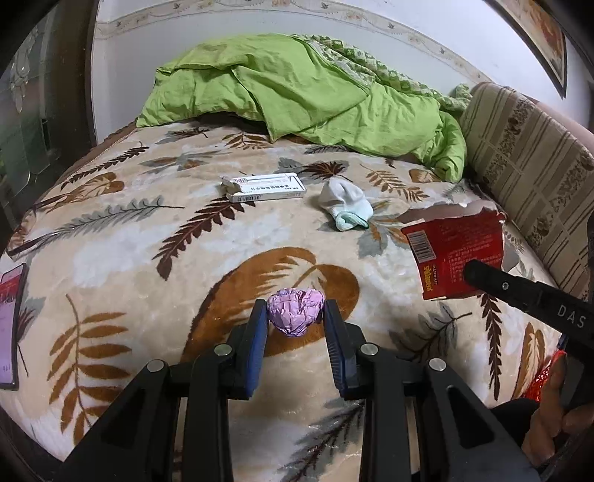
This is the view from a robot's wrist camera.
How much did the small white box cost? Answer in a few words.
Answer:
Can't tell from the photo
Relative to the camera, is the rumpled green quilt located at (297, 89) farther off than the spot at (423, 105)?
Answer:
No.
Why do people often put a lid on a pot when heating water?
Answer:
A lid traps heat so the water boils sooner.
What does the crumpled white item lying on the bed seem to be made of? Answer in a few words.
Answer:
Soft fabric
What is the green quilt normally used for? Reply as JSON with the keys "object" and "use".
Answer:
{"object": "green quilt", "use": "keeping a person warm in bed"}
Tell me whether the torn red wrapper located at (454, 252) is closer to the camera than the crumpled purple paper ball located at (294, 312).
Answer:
No.
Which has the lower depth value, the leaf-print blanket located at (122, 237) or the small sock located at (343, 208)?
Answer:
The leaf-print blanket.
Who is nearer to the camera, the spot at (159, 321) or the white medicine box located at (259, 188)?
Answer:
The spot at (159, 321).
